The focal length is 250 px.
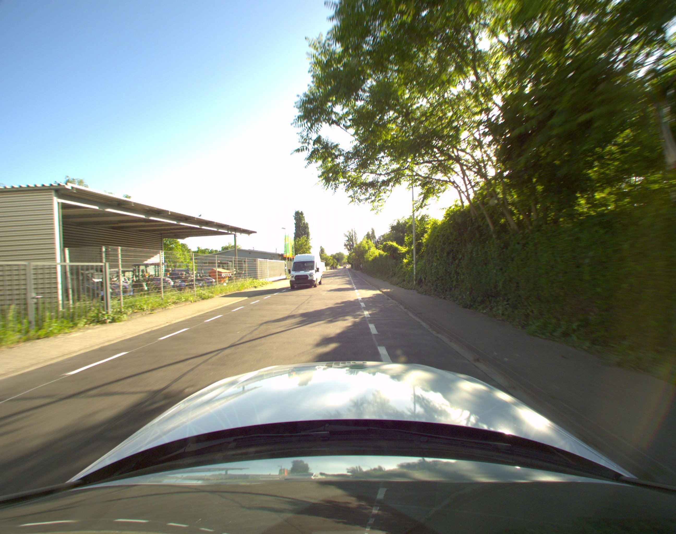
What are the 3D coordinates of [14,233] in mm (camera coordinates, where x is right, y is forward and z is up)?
(-11922, 9201, 1157)

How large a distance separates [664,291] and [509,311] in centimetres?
314

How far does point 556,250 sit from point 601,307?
3.99 ft

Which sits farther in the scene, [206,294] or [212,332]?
[206,294]

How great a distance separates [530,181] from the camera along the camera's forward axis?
484 centimetres

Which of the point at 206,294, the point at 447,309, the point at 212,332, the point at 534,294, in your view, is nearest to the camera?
the point at 534,294

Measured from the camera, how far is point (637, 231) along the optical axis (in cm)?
339

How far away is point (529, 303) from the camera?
17.9 ft

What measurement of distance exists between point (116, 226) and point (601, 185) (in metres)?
23.5

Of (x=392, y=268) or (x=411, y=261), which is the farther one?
(x=392, y=268)

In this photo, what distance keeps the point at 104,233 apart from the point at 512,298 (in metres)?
25.2

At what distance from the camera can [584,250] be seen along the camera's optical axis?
4.14 m

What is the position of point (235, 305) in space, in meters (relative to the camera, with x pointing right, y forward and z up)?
(-5.21, 12.29, -1.92)

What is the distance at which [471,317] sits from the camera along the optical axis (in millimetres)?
6751

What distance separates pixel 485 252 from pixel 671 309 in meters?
4.23

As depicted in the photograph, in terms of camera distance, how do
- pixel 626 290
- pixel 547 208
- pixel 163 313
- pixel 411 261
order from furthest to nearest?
1. pixel 411 261
2. pixel 163 313
3. pixel 547 208
4. pixel 626 290

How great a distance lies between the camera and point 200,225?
18.4 metres

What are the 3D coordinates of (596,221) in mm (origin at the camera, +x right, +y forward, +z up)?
(4132, 4124, 713)

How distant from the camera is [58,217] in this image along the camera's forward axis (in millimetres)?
9231

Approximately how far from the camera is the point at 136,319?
372 inches

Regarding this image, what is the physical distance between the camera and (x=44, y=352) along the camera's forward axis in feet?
18.6

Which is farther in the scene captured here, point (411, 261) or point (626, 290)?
point (411, 261)

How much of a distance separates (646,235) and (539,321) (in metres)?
2.29
